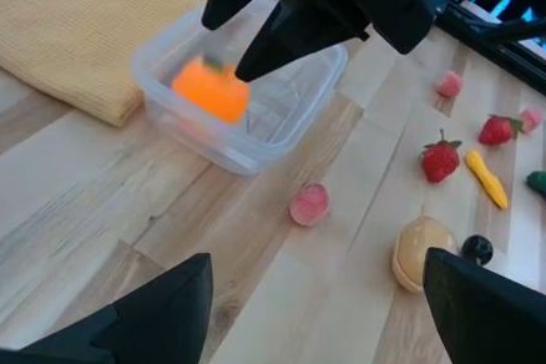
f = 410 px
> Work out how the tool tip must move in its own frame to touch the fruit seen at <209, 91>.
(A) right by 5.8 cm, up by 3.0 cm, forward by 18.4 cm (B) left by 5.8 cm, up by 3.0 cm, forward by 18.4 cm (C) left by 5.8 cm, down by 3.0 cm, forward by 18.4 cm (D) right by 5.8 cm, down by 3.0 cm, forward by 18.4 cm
(B) left by 5.8 cm, up by 3.0 cm, forward by 18.4 cm
